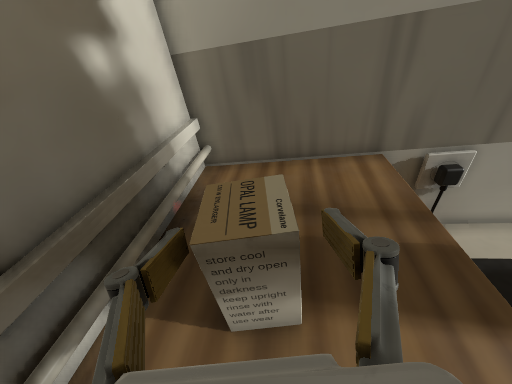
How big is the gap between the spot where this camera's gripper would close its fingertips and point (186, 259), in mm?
152

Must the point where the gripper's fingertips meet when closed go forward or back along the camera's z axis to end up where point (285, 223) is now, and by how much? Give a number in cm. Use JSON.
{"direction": "back", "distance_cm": 3.8}

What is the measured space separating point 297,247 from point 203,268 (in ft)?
0.213

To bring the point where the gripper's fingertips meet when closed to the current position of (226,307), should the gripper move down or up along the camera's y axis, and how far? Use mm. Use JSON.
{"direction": "down", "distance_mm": 59}

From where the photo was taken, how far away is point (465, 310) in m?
0.187

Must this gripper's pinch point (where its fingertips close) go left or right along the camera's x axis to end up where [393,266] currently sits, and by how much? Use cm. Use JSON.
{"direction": "right", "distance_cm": 7.2}

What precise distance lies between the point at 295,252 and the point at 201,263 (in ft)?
0.205

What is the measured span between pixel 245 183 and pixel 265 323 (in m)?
0.130

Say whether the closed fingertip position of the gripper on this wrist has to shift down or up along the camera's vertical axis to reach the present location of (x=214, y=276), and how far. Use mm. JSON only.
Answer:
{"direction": "down", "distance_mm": 24}

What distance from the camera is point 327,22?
0.322 metres

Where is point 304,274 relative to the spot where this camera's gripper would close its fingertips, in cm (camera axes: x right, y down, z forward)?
(5.8, 5.8, 6.8)

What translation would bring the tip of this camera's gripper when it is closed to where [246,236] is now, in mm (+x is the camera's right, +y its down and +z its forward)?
(-3, -9, -42)

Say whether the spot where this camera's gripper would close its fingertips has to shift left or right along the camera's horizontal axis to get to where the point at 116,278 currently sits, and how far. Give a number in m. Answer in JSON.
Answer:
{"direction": "left", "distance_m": 0.074}

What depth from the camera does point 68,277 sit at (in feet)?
0.622

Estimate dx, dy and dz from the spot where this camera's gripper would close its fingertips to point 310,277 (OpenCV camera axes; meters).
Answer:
(0.063, 0.059, 0.064)

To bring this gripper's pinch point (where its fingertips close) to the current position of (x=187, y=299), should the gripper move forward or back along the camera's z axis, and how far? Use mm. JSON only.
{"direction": "forward", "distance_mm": 63}

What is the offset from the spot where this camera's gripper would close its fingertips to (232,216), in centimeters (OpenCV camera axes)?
(-1.4, -1.9, -2.5)

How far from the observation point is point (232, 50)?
0.357 meters

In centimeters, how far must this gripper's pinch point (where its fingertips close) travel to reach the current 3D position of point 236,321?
8.4

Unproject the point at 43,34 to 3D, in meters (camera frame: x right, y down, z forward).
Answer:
(-0.182, -0.135, 0.179)
